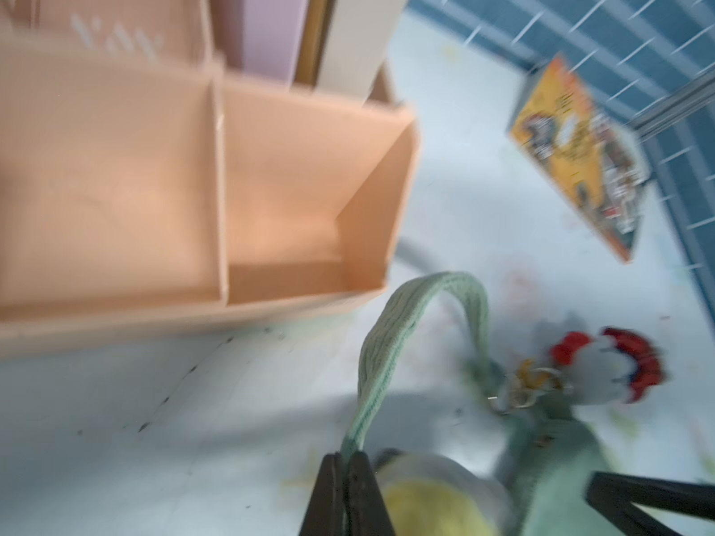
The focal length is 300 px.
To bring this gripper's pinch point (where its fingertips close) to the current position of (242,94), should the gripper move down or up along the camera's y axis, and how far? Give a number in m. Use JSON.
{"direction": "up", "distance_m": 0.110}

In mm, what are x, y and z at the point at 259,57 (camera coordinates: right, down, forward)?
(-34, -67, 105)

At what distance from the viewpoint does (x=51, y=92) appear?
86mm

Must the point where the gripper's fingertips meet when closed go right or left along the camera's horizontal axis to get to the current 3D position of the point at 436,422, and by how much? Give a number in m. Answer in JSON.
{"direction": "right", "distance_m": 0.057}

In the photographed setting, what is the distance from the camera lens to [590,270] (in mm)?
358

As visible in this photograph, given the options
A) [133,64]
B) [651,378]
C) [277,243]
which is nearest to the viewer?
[133,64]

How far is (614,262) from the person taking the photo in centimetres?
39.3

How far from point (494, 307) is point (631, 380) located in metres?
0.12

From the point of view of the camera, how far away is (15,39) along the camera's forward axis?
0.07m

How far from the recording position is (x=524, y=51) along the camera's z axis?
448mm

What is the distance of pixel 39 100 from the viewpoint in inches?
3.45

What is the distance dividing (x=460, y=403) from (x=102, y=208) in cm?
23.4

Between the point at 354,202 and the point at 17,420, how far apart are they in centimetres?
17.8

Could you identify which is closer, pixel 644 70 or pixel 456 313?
pixel 456 313

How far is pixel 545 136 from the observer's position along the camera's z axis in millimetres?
389

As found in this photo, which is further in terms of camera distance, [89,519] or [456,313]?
[456,313]

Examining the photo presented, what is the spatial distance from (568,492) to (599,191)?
0.36m

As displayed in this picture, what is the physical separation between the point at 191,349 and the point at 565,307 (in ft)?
1.11

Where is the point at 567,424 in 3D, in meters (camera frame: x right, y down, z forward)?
(0.162, 0.114, 0.232)

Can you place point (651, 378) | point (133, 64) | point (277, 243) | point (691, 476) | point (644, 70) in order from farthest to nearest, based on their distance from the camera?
point (644, 70) → point (691, 476) → point (651, 378) → point (277, 243) → point (133, 64)

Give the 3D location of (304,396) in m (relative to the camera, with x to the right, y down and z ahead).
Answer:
(-0.031, 0.069, 0.166)

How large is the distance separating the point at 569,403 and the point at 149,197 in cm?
31.8

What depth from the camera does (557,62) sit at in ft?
1.42

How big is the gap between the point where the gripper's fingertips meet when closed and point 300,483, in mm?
82

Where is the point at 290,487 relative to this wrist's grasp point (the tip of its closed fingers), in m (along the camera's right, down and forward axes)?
(-0.031, 0.051, 0.057)

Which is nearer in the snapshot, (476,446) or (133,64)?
(133,64)

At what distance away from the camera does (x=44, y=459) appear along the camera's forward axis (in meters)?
0.11
